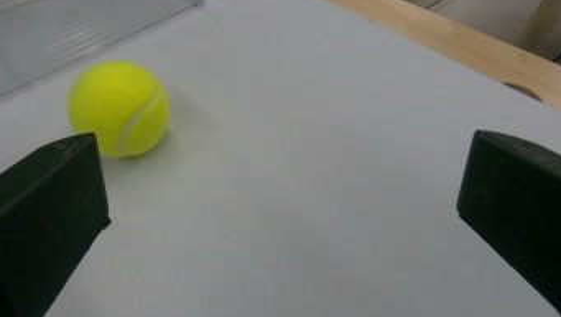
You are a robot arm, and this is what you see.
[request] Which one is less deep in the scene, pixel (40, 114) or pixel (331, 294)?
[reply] pixel (331, 294)
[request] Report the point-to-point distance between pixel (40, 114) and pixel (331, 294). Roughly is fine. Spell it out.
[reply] twenty-seven centimetres
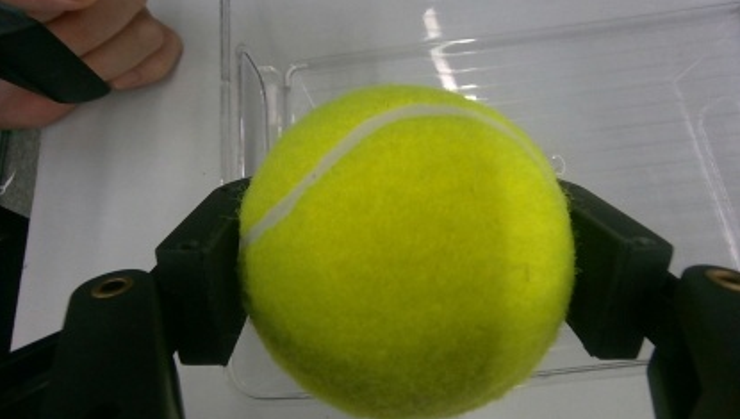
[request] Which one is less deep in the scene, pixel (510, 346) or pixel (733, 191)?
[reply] pixel (510, 346)
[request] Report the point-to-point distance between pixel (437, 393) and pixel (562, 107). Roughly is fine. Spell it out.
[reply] eighteen centimetres
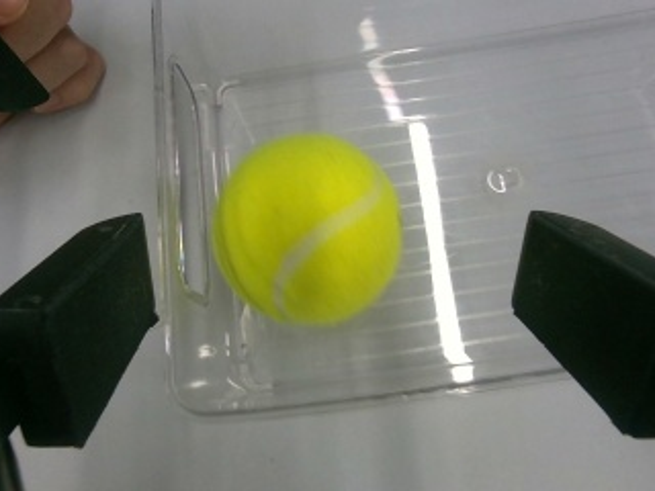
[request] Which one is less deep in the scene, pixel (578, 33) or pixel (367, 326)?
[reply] pixel (367, 326)
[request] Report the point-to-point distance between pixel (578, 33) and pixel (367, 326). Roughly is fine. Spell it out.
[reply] eighteen centimetres
